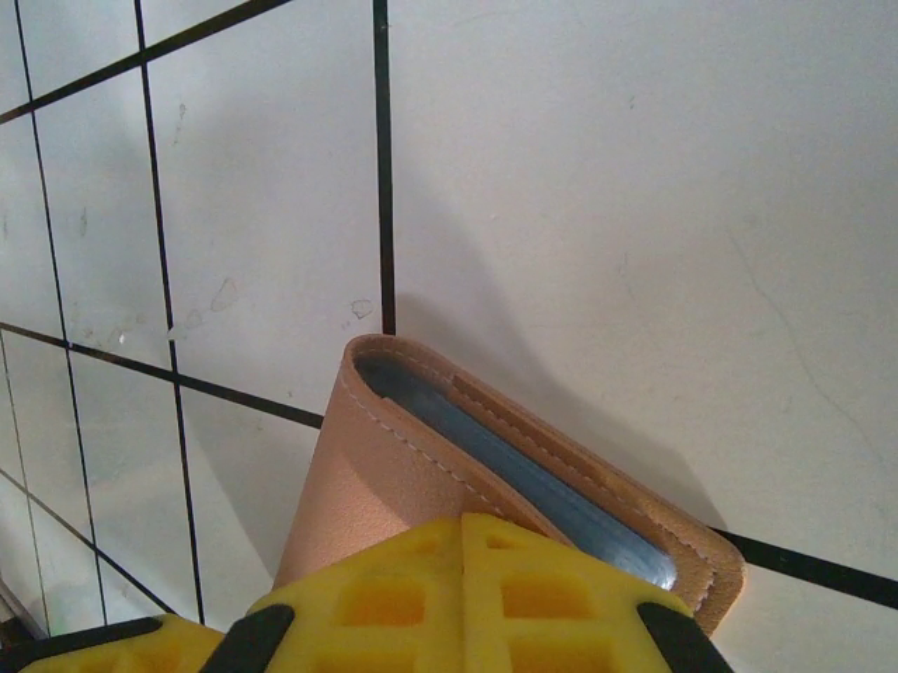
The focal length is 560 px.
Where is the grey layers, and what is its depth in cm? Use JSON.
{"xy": [519, 470], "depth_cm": 9.2}
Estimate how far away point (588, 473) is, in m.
0.089
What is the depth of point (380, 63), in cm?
10.9
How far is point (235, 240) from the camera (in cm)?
15.0
